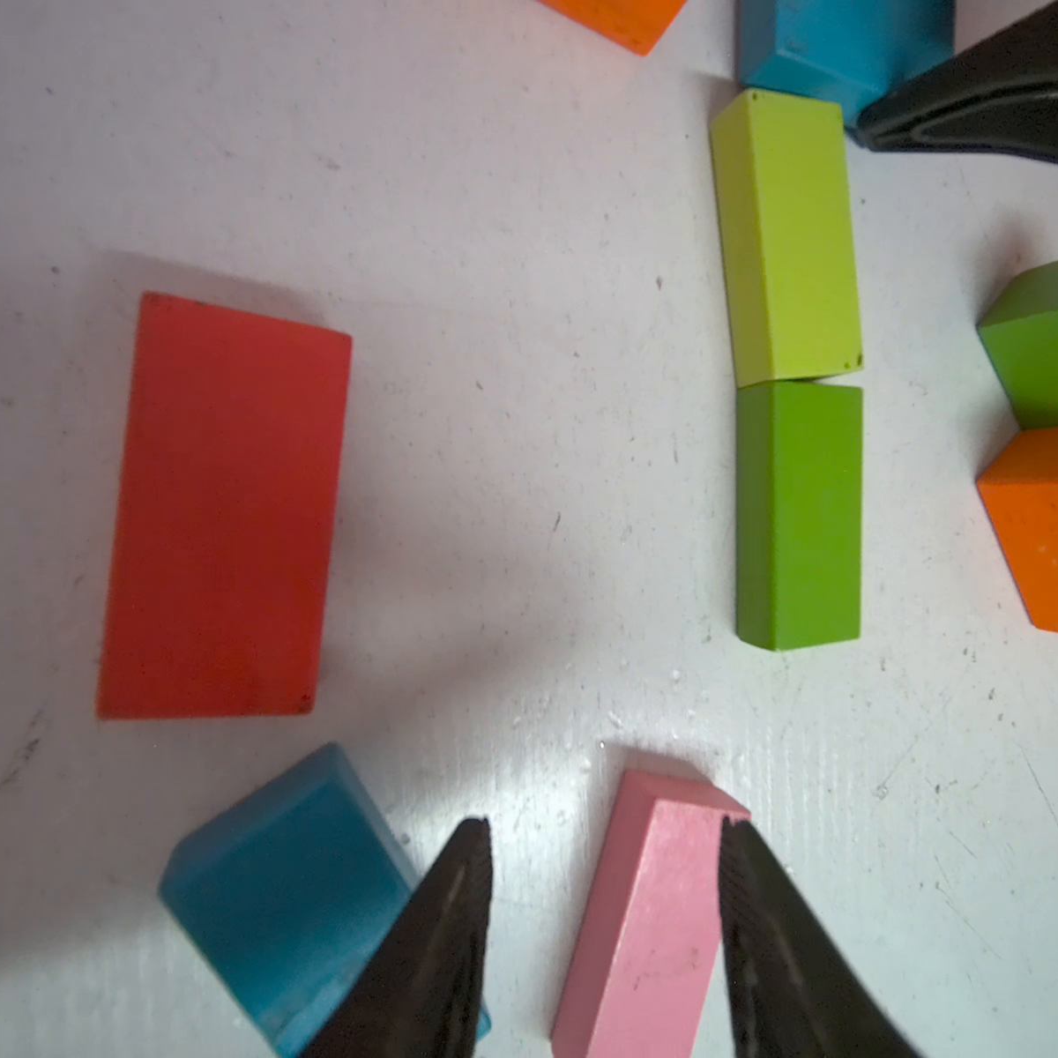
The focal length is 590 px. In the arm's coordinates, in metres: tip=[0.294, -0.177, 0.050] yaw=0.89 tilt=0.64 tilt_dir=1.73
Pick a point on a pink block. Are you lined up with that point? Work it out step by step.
Pink block: at (652, 925)
Where the gripper would land if it went straight down: (522, 764)
Gap right in the image ≈ 0.024 m
Gap up in the image ≈ -0.032 m
Image right, in the arm's axes = (cos(yaw), sin(yaw)) = (cos(0.89), sin(0.89)) = (0.629, 0.777)
Image up, in the arm's axes = (-sin(yaw), cos(yaw)) = (-0.777, 0.629)
Move = gap right * image right + gap up * image up = 0.024 * (0.629, 0.777) + (-0.032) * (-0.777, 0.629) = (0.040, -0.001) m
New position = tip + move = (0.294, -0.177) + (0.040, -0.001) = (0.334, -0.178) m
Distance to move = sqrt(0.040^2 + (-0.001)^2) = 0.040 m
Lined up (within 0.02 m)? 0.040 >= 0.02, so no
